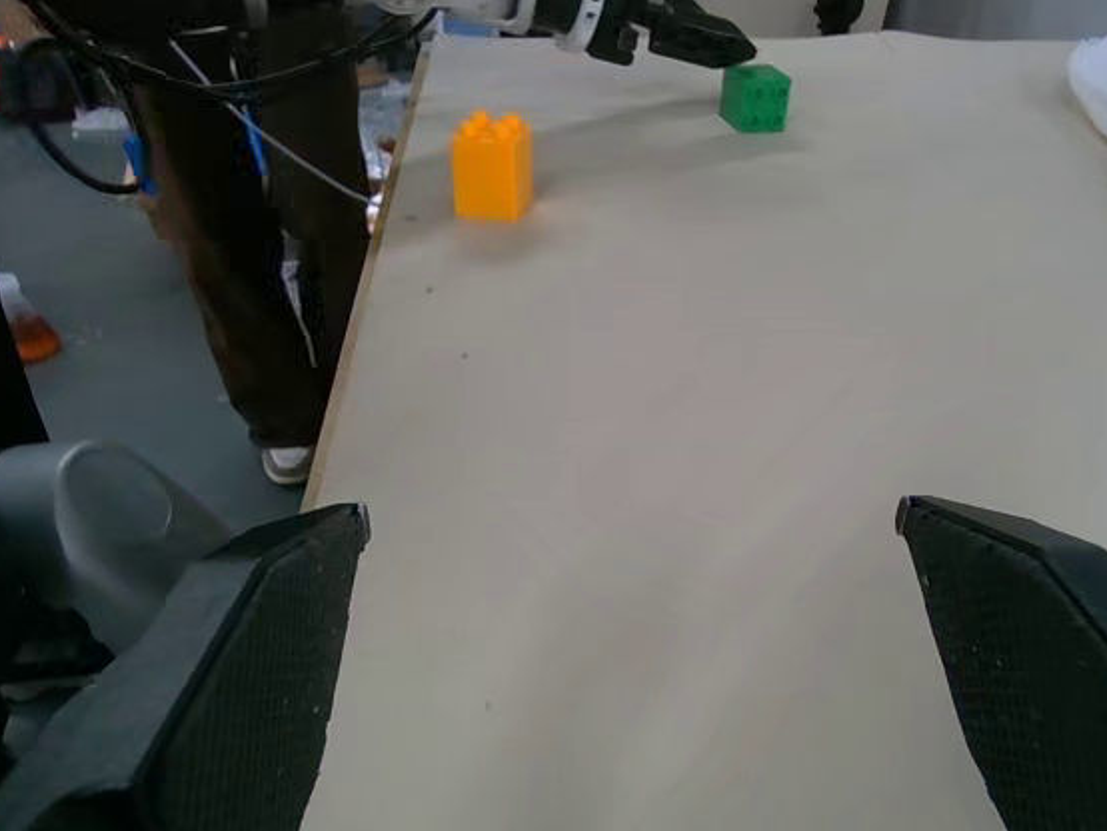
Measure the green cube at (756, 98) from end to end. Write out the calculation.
True size ≈ 4.1 cm
Endpoints: (722, 98), (788, 98)
Size in the image = 788 − 722 = 66 px
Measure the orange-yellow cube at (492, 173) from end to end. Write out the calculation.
True size ≈ 4.4 cm
Endpoints: (492, 120), (492, 218)
Size in the image = 218 − 120 = 98 px
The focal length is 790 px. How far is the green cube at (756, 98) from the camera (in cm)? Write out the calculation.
Distance = focal length × true size ÷ size in the image = 790 × 4.1 ÷ 66 = 49.1 cm
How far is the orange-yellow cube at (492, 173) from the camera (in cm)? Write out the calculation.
Distance = focal length × true size ÷ size in the image = 790 × 4.4 ÷ 98 = 35.5 cm
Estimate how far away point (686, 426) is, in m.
0.26
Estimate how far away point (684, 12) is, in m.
0.46
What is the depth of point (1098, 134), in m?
0.51
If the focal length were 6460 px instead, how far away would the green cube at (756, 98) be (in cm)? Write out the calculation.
Distance = focal length × true size ÷ size in the image = 6460 × 4.1 ÷ 66 = 401.3 cm
